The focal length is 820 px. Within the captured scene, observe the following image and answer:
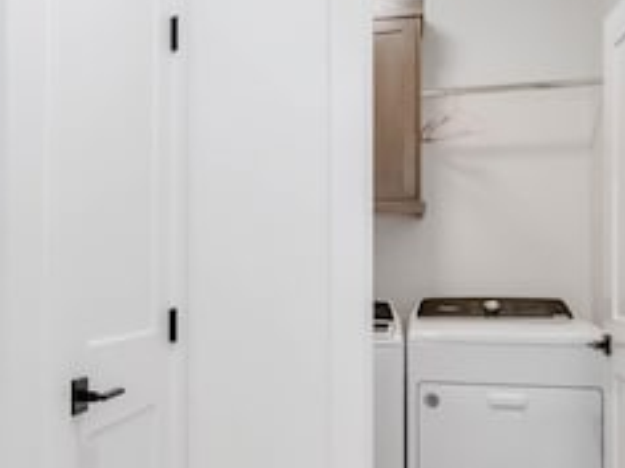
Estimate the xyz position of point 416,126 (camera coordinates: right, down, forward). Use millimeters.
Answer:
(401, -438, 3676)

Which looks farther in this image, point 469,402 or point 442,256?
point 442,256

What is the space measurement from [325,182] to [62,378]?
99 cm

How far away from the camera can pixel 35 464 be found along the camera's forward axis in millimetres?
1206

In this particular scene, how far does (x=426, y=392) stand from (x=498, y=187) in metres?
1.14

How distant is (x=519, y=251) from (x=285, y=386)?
211 centimetres

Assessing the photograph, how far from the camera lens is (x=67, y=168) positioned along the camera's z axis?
1.41m

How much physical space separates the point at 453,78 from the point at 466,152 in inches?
13.5

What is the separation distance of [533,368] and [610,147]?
2.70ft

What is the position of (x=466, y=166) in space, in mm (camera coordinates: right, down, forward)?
(659, -292, 4016)

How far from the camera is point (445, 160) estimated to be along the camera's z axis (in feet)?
13.2

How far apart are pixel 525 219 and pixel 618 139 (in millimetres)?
1163

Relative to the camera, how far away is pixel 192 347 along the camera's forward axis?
84.4 inches

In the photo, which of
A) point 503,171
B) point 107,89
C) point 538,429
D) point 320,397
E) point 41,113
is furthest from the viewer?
point 503,171

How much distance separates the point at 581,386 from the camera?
10.5 ft

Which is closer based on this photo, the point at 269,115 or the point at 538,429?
the point at 269,115

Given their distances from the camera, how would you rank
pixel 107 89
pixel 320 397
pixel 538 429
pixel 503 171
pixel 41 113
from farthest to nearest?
pixel 503 171 → pixel 538 429 → pixel 320 397 → pixel 107 89 → pixel 41 113

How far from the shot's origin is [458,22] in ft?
13.4

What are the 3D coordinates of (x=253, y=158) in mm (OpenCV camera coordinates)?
(-159, -193, 2167)

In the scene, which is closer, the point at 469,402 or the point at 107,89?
the point at 107,89

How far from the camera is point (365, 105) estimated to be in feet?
7.10

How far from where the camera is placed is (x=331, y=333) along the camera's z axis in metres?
2.11

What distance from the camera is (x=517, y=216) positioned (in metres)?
3.98
